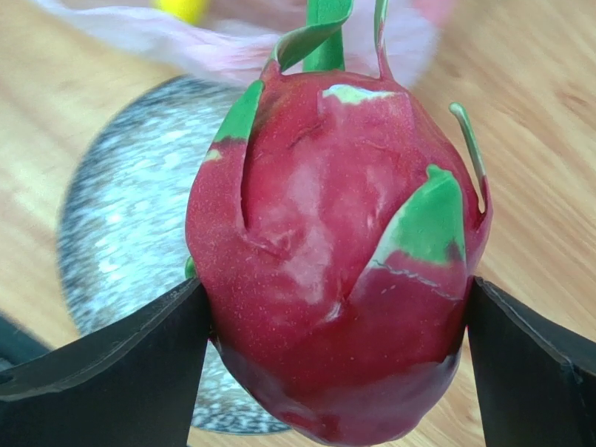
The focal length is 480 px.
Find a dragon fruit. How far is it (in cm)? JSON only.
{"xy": [336, 226], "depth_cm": 11.4}
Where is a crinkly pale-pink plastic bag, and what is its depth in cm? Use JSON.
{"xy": [218, 50], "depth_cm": 32.3}
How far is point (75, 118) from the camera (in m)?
0.344
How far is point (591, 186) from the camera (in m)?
0.411
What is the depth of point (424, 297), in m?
0.121
